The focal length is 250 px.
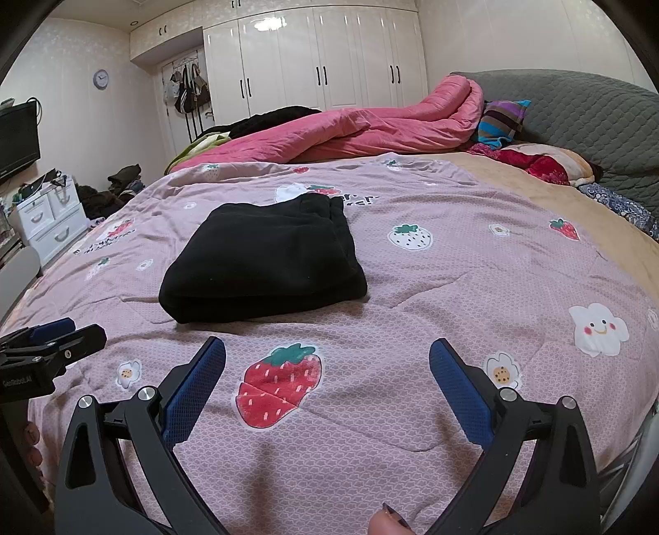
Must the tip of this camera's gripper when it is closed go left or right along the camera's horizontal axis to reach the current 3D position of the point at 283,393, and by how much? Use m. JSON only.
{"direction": "left", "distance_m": 0.030}

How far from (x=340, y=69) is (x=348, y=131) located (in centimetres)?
187.2

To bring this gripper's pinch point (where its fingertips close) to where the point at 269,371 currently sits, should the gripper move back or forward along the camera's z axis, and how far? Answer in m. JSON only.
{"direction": "forward", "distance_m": 0.037}

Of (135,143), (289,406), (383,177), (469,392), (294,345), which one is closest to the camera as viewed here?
(469,392)

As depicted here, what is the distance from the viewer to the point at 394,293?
0.727 ft

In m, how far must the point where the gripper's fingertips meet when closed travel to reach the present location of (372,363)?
0.050

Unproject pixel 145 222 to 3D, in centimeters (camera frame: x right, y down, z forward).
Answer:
(-46.9, -12.2, 52.0)

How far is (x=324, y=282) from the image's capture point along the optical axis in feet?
0.691

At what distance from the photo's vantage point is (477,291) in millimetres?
212

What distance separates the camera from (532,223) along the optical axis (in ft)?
1.035

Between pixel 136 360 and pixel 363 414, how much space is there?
0.207 metres

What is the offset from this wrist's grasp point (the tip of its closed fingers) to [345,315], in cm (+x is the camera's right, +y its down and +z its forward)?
(1.4, 0.1, 8.0)

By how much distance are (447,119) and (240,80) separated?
215.8 cm

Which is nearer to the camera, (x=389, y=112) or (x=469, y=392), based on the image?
(x=469, y=392)

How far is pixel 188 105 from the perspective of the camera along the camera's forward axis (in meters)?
2.341

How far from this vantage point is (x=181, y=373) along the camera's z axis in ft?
0.253

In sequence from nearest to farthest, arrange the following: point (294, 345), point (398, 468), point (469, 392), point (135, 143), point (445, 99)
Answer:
point (469, 392)
point (398, 468)
point (294, 345)
point (445, 99)
point (135, 143)

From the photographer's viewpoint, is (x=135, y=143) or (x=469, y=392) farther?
(x=135, y=143)

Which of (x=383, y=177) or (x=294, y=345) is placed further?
(x=383, y=177)

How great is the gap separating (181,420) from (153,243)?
47.3cm

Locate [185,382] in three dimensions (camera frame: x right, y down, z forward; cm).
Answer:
(-5.1, 4.0, 7.4)

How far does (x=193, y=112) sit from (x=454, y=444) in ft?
12.071

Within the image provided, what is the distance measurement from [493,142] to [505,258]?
1.096 metres

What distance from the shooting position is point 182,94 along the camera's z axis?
2.242 meters

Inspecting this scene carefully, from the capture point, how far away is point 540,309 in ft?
0.547

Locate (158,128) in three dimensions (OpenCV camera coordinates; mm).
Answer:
(-2292, -1931, 2452)

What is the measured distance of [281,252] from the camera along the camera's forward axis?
21.9 centimetres
